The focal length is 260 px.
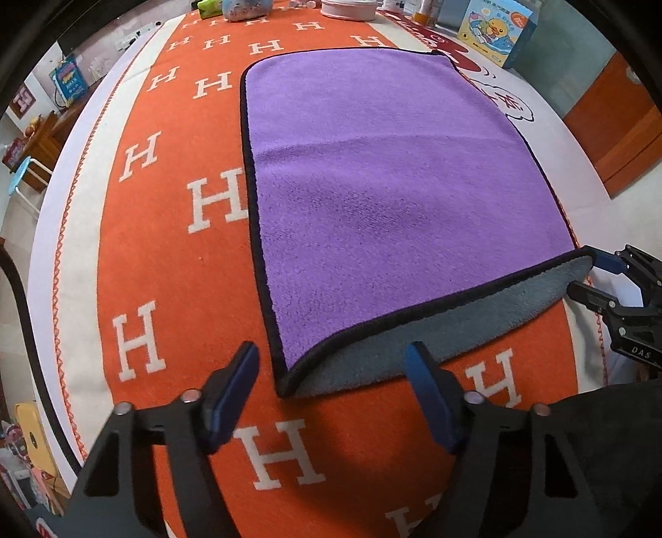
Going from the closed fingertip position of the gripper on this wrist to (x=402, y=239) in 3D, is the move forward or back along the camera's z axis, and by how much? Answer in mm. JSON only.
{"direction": "forward", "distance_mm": 24}

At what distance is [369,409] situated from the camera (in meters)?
0.132

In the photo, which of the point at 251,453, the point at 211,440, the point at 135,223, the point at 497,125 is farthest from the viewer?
the point at 497,125

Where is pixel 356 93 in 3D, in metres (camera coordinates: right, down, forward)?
(0.024, -0.176, 0.191)

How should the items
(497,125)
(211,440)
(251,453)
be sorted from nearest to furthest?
1. (211,440)
2. (251,453)
3. (497,125)

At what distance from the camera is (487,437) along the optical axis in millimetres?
53

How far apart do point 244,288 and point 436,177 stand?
0.157 metres

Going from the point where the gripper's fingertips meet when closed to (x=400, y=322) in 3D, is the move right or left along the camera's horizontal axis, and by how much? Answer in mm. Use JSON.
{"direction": "right", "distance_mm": 34}

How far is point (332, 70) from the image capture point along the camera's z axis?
0.201 metres

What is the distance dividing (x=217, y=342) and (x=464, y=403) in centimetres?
13.1

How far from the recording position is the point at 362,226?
0.155 metres

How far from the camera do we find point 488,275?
0.152 metres

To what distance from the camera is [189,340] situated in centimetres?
13.6

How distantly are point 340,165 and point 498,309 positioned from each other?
0.467 ft

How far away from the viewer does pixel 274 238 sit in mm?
150

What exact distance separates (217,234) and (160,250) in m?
0.046

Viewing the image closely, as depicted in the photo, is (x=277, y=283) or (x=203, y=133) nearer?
(x=277, y=283)

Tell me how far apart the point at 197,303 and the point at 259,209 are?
71mm

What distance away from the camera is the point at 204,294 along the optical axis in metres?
0.144

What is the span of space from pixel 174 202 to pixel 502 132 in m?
0.324

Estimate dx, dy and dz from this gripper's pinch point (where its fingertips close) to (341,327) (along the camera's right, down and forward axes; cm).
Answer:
(0.6, -0.9, 0.8)

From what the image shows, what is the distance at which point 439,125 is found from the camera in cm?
18.7

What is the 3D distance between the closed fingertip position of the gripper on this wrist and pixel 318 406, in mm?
36

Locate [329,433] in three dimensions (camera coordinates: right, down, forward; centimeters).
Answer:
(-0.1, 8.7, 12.8)

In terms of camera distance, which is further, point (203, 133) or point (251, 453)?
point (203, 133)

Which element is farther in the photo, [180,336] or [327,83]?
[327,83]

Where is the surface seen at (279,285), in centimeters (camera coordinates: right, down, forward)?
(-2.8, 0.3, 14.3)
